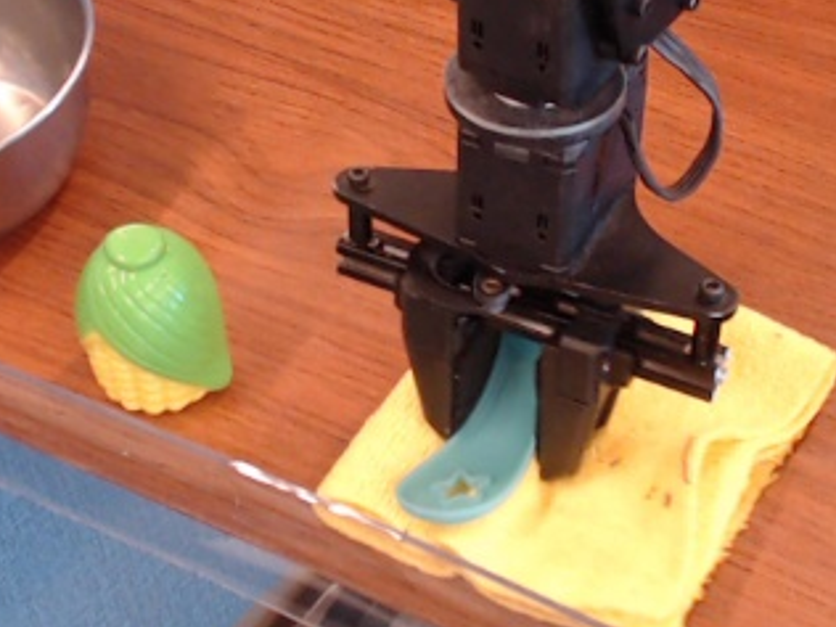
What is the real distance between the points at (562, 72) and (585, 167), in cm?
3.0
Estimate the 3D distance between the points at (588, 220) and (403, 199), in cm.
4.9
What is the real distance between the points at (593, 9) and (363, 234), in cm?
10.1
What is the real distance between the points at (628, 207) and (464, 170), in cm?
4.8
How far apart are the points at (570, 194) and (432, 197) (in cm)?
4.9
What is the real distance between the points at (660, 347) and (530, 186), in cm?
5.3
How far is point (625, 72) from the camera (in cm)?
35.2
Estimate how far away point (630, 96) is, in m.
0.368
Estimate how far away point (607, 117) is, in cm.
34.0
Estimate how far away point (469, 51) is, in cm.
34.0
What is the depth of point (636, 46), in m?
0.334
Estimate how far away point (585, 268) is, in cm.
36.9
